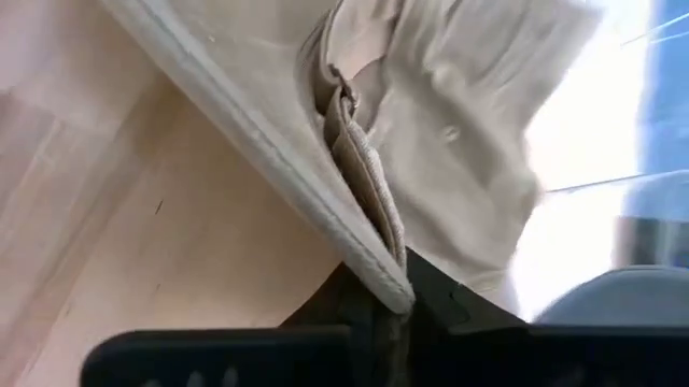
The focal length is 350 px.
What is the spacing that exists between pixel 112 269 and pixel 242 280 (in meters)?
0.041

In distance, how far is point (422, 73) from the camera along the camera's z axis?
0.172 metres

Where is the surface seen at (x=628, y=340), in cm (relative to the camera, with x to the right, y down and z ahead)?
(2.8, 1.5, 3.5)

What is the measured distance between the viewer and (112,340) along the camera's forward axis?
0.113 feet

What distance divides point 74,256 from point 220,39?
8.6 cm

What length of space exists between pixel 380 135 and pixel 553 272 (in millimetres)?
162

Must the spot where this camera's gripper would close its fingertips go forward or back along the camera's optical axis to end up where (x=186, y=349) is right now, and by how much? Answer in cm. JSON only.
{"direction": "back", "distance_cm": 7.5}

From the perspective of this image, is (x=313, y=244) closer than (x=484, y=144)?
Yes

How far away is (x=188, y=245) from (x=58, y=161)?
0.148ft

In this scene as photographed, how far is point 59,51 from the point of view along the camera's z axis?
10.4cm

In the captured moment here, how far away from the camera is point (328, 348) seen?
0.035 m

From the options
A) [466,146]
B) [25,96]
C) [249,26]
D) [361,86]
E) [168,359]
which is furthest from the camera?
[466,146]

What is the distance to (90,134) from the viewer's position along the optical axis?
107mm

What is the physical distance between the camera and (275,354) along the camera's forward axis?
0.114 feet

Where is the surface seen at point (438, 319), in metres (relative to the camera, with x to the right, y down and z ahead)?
(0.015, 0.022, 0.060)

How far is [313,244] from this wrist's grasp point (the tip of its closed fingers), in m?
0.044

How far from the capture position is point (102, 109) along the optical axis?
109 mm

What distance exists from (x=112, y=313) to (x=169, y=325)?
17 mm

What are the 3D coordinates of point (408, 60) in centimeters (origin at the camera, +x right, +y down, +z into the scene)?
(2.8, -6.5, 16.9)

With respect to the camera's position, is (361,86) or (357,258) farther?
(361,86)

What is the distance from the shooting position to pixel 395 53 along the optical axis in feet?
0.543

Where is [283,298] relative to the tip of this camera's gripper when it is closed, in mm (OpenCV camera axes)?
(-37, 23, 29)

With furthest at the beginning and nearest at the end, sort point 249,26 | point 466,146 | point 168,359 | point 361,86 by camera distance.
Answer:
point 466,146
point 361,86
point 249,26
point 168,359

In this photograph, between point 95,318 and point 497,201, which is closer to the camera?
point 95,318

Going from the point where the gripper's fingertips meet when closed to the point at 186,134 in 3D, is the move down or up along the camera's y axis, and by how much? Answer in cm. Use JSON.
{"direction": "up", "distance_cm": 3.9}

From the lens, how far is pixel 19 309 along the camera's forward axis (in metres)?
0.097

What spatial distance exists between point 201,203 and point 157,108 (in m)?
0.035
